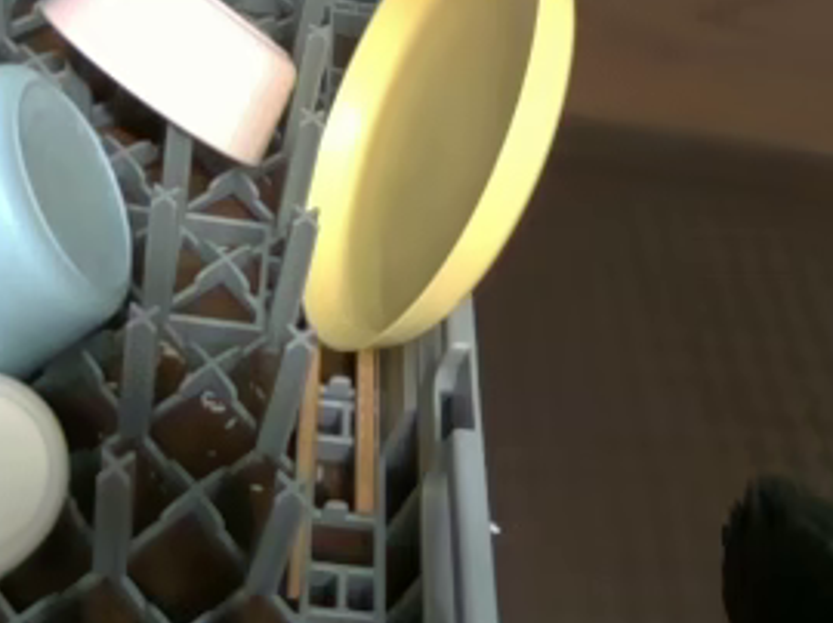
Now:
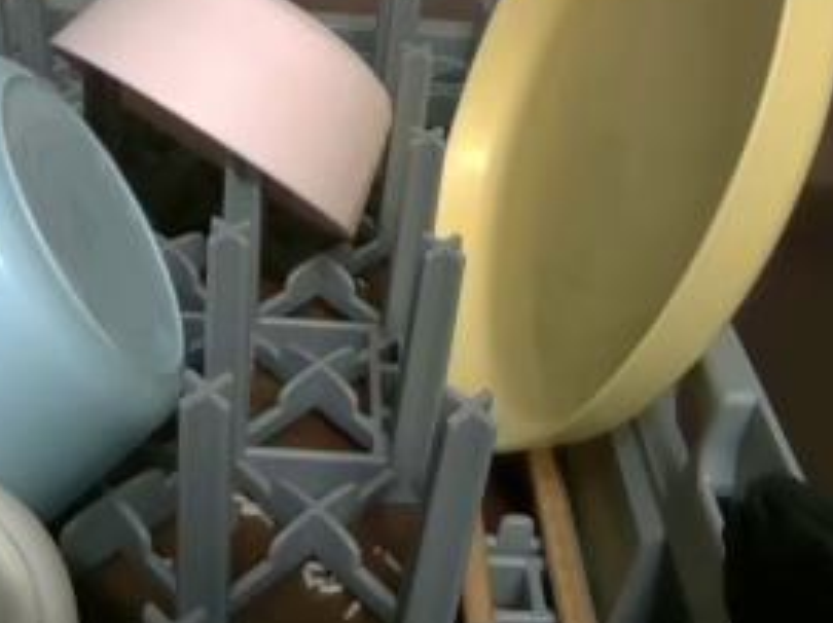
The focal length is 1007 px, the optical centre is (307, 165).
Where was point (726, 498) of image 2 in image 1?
[448, 398]
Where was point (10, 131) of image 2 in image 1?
[23, 131]
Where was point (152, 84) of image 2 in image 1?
[116, 70]
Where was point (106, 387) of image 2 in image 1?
[80, 305]
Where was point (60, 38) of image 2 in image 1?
[48, 10]
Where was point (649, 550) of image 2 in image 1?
[407, 414]
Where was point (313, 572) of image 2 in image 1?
[207, 397]
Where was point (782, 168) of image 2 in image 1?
[491, 229]
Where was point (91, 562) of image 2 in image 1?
[62, 384]
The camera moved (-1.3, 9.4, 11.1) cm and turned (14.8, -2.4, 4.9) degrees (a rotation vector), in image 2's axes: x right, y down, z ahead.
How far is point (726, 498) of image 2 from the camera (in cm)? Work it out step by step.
Same point in image 1: (448, 398)
Lens distortion: small
Without the rotation = (448, 398) rotated by (-14.8, 2.4, -4.9) degrees = (541, 682)
Shift in x = 541 - 726 = -185 px
Pixels from centre = 541 - 307 = 234 px
Depth = (focal length × move right - pixels from centre × move ahead) / shift = (1007 × (-1.3) - 234 × 11.1) / (-185) = (-1309.1 - 2597.4) / (-185) = -3906.5 / (-185) = 21.1 cm
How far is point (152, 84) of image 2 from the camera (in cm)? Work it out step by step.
Same point in image 1: (116, 70)
Lens distortion: small
Without the rotation = (116, 70) rotated by (-14.8, 2.4, -4.9) degrees = (161, 346)
Shift in y = 346 - 84 = 262 px
Pixels from centre = 346 - 165 = 181 px
Depth = (focal length × move down - pixels from centre × move ahead) / shift = (1007 × 9.4 - 181 × 11.1) / 262 = (9465.8 - 2009.1) / 262 = 7456.7 / 262 = 28.5 cm
